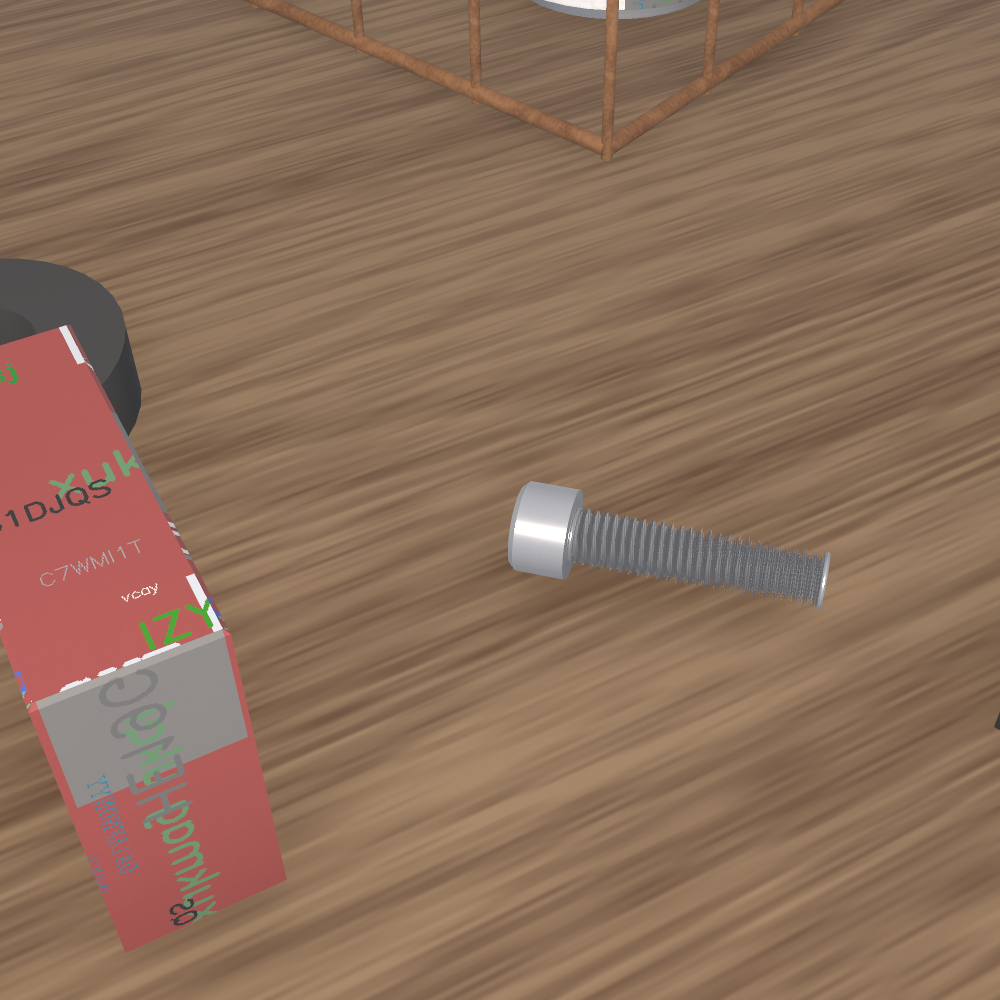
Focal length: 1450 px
[request] What distance is the bolt at column 649, row 550 from the camera at?
[reply] 11.2in.
[request] Give the depth of pixel column 551, row 901 relative to the camera.
[reply] 9.7in.
[request] Pixel column 551, row 901 to the box at column 123, row 656, how far?
[reply] 3.5in.
[request] Between the box at column 123, row 656 and pixel column 187, row 934, what's closest to the camera?
[reply] The box at column 123, row 656.
[request] How far off is pixel column 382, row 171 from whoever took this picture?
[reply] 16.1in.
